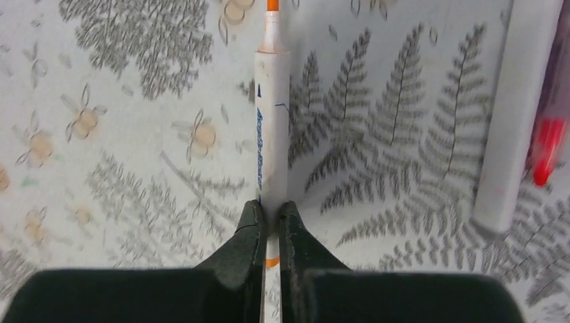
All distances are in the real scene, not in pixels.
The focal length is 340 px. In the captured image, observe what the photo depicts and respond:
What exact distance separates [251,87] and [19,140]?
0.134 metres

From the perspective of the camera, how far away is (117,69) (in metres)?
0.148

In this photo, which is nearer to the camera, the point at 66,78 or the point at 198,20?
the point at 198,20

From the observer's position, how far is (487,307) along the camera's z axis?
1.25 inches

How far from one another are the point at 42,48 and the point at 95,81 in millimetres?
29

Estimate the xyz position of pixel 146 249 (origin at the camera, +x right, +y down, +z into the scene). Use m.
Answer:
(-0.076, 0.048, 0.183)

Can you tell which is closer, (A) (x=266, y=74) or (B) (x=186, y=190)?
(A) (x=266, y=74)

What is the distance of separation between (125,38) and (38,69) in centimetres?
5.2

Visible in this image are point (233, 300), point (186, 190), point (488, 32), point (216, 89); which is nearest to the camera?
point (233, 300)

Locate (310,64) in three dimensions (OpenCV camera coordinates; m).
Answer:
(0.010, -0.037, 0.131)

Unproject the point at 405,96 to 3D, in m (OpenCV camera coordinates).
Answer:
(0.045, -0.024, 0.128)

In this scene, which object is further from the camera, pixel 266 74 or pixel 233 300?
pixel 266 74

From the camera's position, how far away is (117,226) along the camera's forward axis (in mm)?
181

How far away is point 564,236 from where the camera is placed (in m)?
0.135

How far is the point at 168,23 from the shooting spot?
5.39 inches

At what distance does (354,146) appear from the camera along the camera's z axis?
13.9 cm

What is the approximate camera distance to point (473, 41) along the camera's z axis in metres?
0.118

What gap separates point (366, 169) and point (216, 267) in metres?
0.084

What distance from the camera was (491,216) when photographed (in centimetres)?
12.7

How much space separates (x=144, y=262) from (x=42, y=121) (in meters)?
0.090

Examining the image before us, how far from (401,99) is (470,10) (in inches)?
1.41

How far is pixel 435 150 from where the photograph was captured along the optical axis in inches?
5.24

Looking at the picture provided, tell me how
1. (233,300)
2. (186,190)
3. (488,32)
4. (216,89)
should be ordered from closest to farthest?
(233,300) → (488,32) → (216,89) → (186,190)
